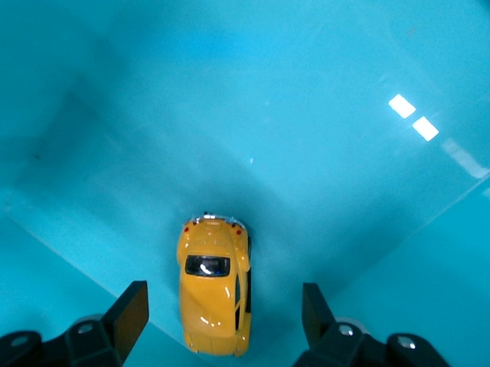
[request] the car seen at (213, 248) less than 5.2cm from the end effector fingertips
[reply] Yes.
